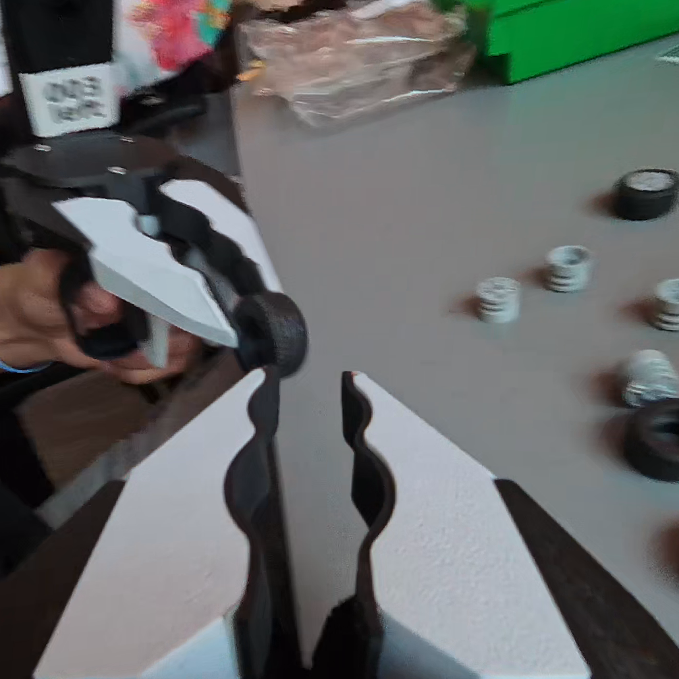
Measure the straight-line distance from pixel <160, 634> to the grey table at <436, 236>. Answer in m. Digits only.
0.300
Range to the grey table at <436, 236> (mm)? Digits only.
335
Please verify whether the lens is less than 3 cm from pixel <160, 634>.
no
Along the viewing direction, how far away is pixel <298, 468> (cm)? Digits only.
22.1
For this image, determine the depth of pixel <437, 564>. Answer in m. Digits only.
0.074
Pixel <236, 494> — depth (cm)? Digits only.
9.0
